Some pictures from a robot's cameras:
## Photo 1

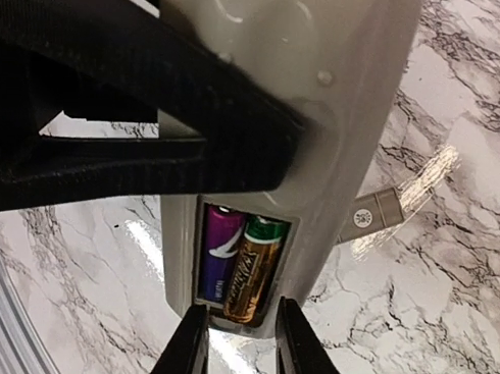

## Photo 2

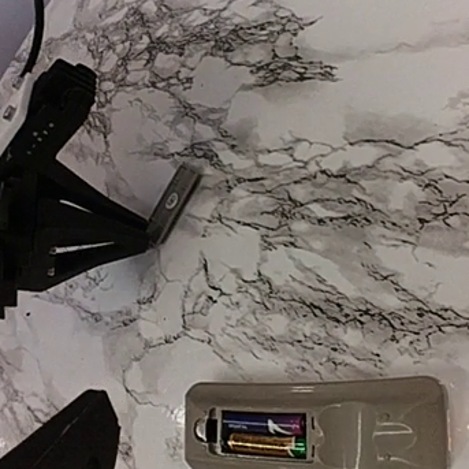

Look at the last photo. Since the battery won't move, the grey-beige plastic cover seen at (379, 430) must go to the left in the image to meet it.
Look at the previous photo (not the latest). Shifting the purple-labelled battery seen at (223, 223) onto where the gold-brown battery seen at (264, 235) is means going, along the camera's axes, 1 cm to the right, 0 cm down and 0 cm back.
